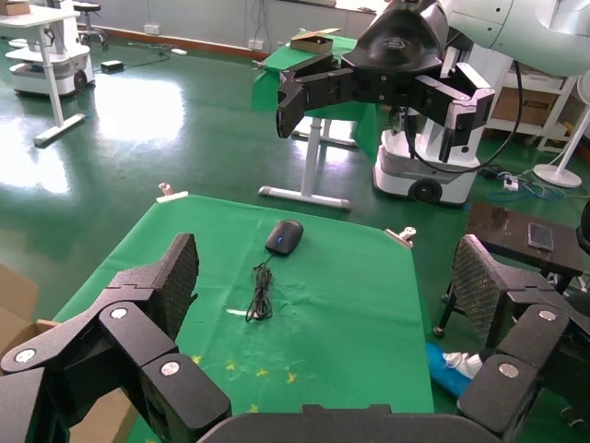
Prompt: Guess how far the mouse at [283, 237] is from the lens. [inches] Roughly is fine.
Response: 34 inches

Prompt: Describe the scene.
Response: A robot gripper looks down on a table covered in green cloth, where a black wired mouse lies. Another robot arm with a dark gripper reaches in from the upper right. Behind are more tables and white robot bases on a shiny green floor.

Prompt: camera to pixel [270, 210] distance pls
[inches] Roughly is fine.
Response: 38 inches

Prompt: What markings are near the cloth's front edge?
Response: Small yellow marks

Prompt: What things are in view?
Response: A computer mouse with a bundled cable, green-covered tables, metal clips, cardboard boxes, a phone on a small dark table, and robot arms and grippers.

